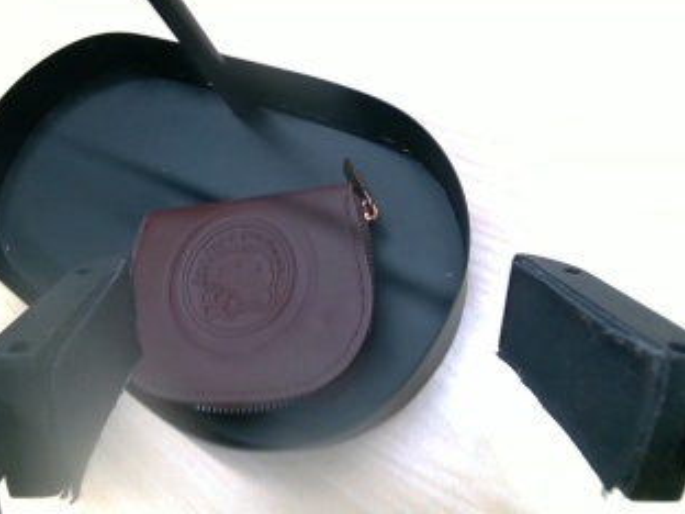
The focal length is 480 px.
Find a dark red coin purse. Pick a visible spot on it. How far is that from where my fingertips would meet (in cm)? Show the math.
Where the fingertips would meet: pixel (313, 277), depth ≈ 11.2 cm
Dark red coin purse: pixel (255, 302), depth ≈ 18.0 cm
Forward = object depth − fingertip depth = 18.0 − 11.2 = 6.8 cm
Right of the fingertips ≈ -1.6 cm
Down from the fingertips ≈ 1.3 cm
Total distance = √(forward² + right² + down²) = √(6.8² + (-1.6)² + 1.3²) = 7.1 cm
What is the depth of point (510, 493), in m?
0.15
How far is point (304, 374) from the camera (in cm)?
16.4
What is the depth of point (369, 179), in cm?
21.4
